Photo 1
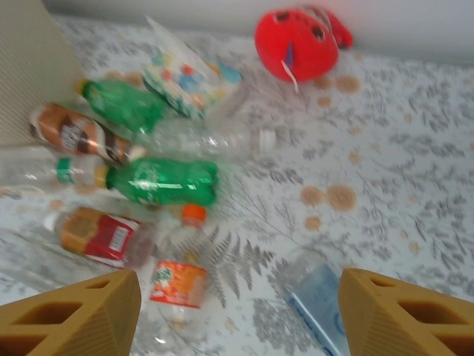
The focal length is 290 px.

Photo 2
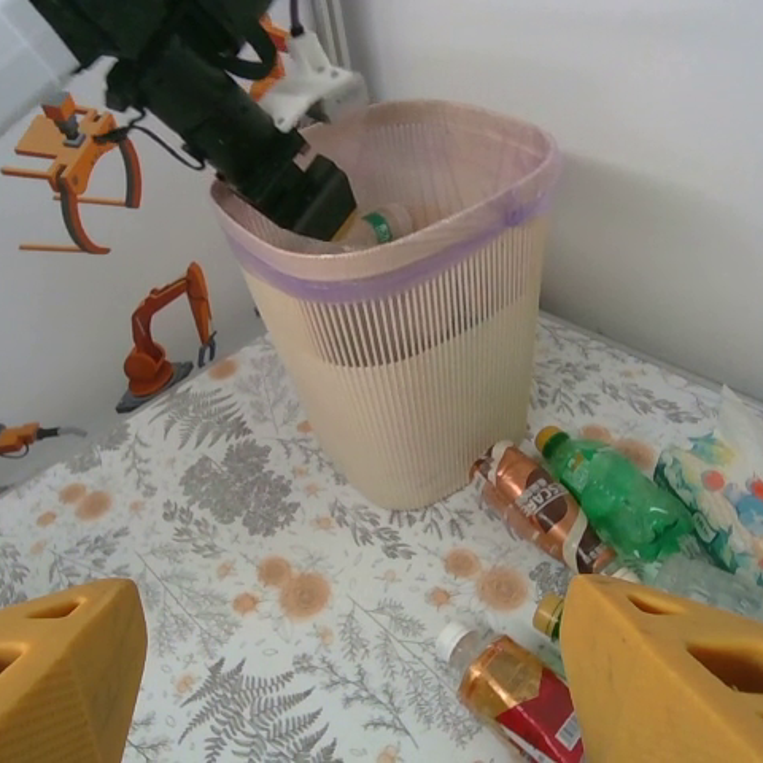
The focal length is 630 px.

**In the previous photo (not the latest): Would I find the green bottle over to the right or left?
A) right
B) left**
B)

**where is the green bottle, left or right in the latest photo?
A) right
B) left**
A)

